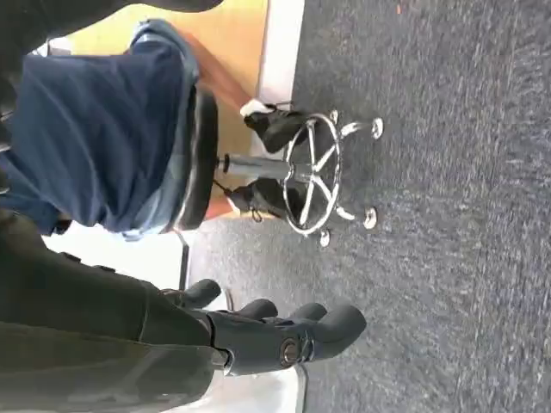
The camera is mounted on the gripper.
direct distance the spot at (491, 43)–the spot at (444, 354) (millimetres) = 567
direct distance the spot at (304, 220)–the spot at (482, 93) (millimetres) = 636
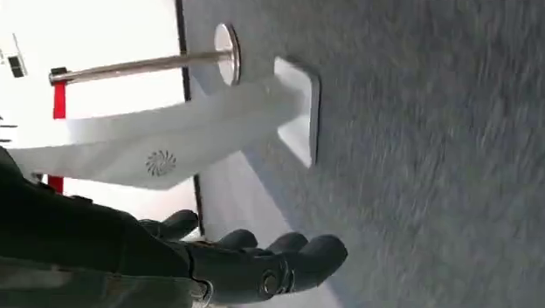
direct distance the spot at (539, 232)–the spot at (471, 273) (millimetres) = 200
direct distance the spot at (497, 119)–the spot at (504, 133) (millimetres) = 28
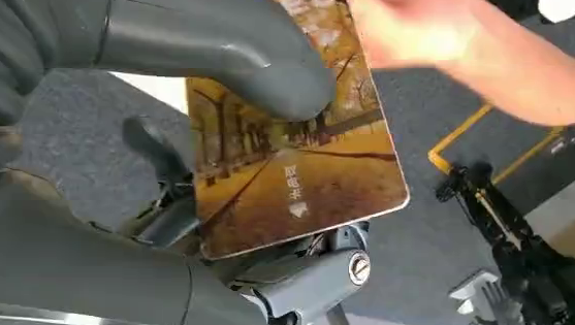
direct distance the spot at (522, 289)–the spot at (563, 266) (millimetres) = 241
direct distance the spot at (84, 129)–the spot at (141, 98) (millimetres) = 207
